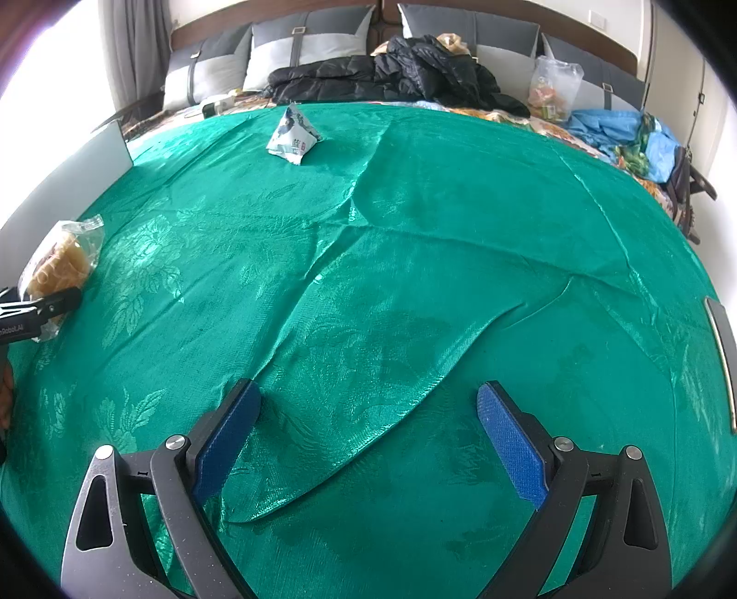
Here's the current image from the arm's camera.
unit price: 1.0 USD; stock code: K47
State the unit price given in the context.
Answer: 1.0 USD
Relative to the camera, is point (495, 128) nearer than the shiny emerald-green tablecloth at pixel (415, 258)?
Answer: No.
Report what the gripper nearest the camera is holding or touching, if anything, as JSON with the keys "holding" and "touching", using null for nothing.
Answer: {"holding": null, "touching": null}
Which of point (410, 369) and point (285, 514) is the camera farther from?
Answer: Point (410, 369).
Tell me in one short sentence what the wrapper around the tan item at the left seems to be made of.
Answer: It seems to be made of clear plastic.
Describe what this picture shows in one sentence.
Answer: A gripper with two open jaws is over a green-covered surface with a few small packages on it, and grey-and-white cushions and a dark puffy item lie behind.
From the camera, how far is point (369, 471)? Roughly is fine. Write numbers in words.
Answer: Ninety-seven millimetres.
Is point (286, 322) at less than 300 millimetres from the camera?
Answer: Yes.
